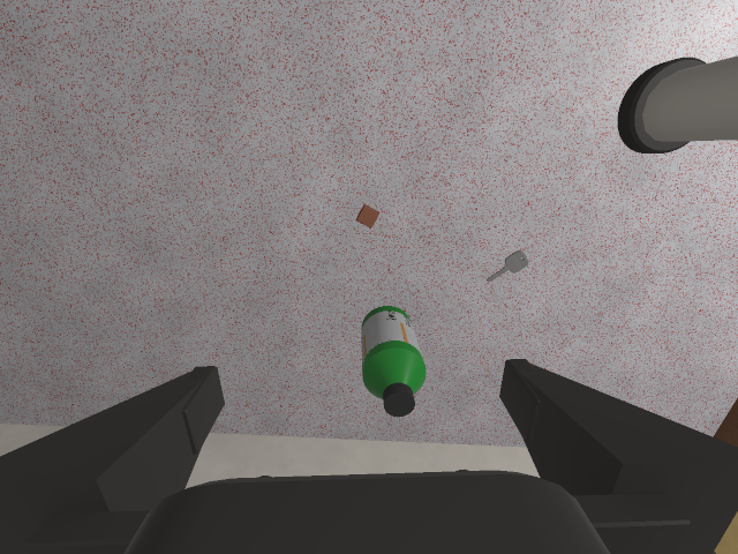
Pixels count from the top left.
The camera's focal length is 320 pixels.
Less than 10cm between the lens and the block at pixel [368, 216]? Answer yes or no.
No.
What's the depth to the key at pixel [512, 264]? Measure in cm. Tell me briefly.
The camera is 40.8cm from the key at pixel [512, 264].
How big is the depth gap between the spot at [472, 306] and the spot at [477, 100]? Measure in cm. Tell me briefly.
Depth difference is 8.8cm.
What distance is the bottle at pixel [391, 359] from the camera at? Measure in cm. Tell me briefly.
It's 32.8cm away.
Find the distance between the spot at [548, 255] and the camera. Measure in cm. Tell me briefly.
Depth: 40.9cm.
